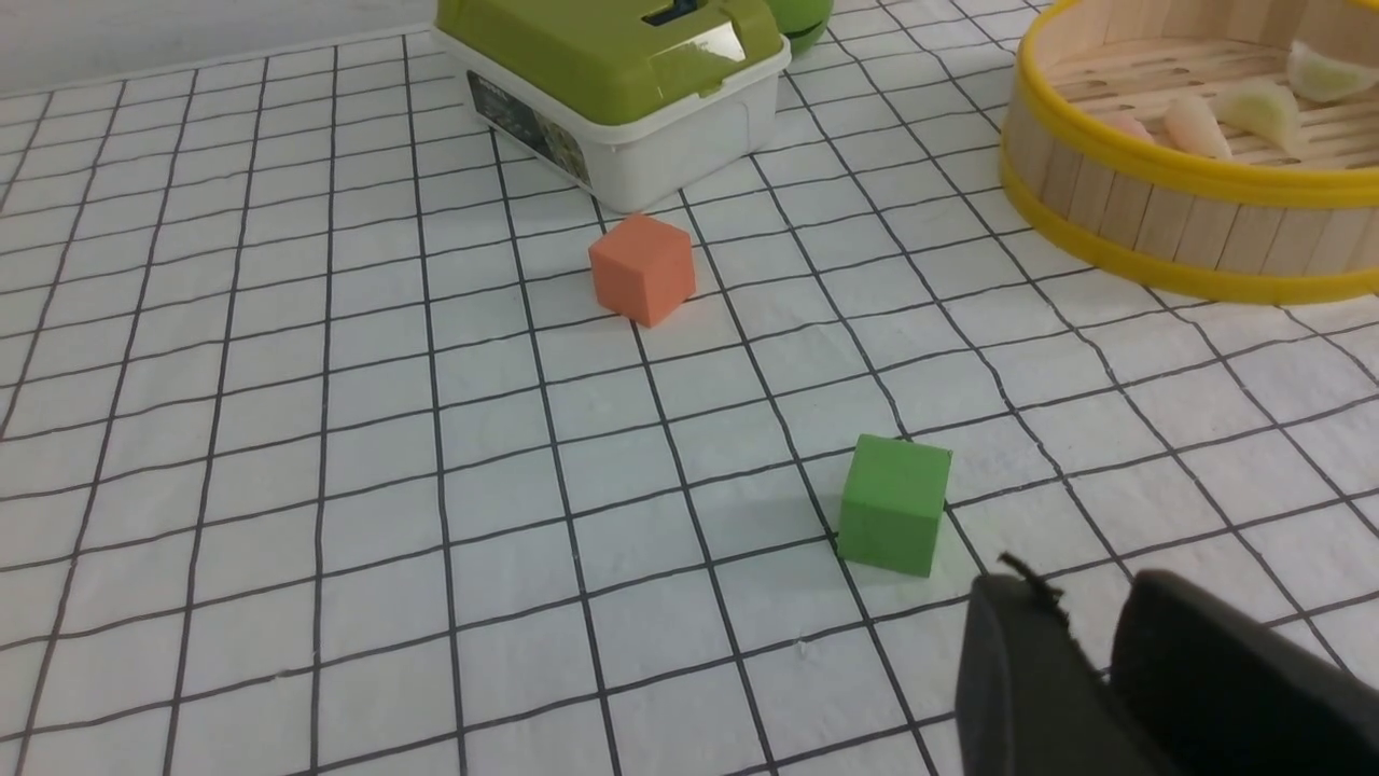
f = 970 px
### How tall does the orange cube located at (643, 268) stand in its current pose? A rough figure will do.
It's 4 cm tall.

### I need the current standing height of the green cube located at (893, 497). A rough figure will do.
Its top is 3 cm up.

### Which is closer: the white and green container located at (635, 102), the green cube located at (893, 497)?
The green cube, by the look of it.

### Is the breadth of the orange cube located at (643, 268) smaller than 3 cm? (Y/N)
N

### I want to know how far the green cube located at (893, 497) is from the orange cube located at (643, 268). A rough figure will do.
Somewhere around 17 cm.

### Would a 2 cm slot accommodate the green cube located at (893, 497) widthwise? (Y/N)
N

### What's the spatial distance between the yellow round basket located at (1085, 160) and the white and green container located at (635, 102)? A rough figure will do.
Roughly 22 cm in a straight line.

